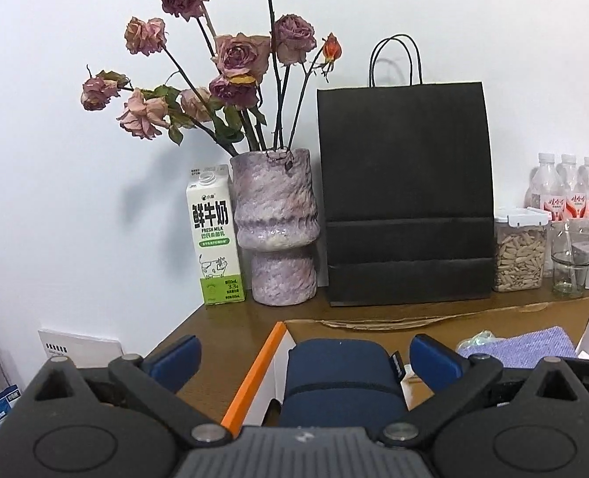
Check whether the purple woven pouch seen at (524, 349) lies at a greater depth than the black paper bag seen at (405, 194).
No.
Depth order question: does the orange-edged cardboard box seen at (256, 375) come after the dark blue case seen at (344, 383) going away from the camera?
Yes.
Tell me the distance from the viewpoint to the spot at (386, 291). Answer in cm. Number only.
48.2
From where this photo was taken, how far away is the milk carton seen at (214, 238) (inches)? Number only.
21.4
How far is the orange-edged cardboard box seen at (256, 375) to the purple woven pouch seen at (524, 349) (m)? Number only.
0.204
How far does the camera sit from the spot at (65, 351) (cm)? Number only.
84.0
